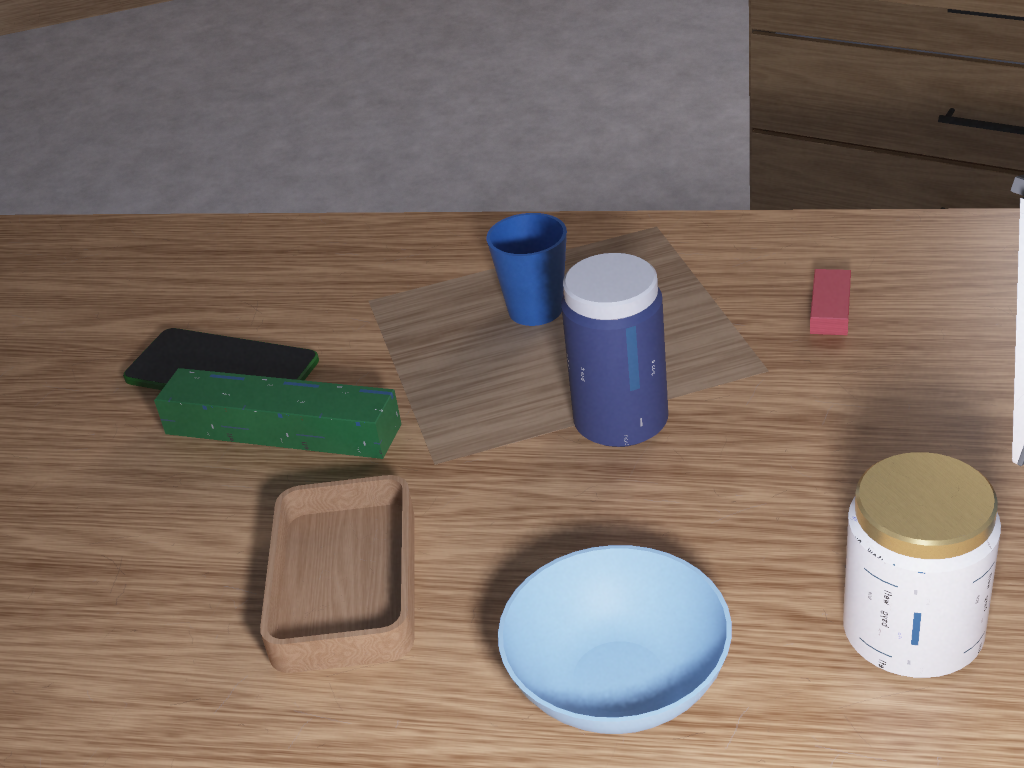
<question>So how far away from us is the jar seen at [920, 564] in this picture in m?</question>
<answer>0.802 m</answer>
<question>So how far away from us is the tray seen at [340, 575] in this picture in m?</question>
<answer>0.983 m</answer>
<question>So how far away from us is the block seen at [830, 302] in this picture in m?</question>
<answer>1.152 m</answer>
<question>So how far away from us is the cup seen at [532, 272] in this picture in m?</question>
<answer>1.158 m</answer>
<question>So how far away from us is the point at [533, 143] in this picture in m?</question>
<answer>3.006 m</answer>
